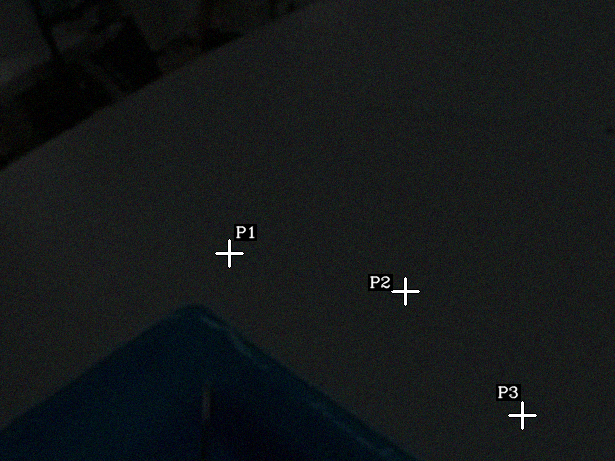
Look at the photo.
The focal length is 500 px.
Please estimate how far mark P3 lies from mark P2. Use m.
0.094 m
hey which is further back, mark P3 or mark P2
mark P2
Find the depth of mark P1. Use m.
0.317 m
